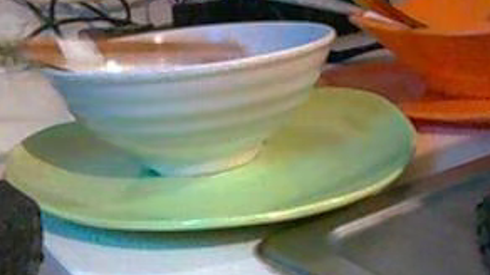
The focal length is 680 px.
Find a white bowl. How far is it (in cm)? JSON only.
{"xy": [185, 118], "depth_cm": 30.9}
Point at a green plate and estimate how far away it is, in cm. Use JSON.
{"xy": [346, 143], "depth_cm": 35.8}
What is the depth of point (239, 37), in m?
0.423
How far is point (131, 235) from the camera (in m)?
0.300
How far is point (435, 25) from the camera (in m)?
0.518
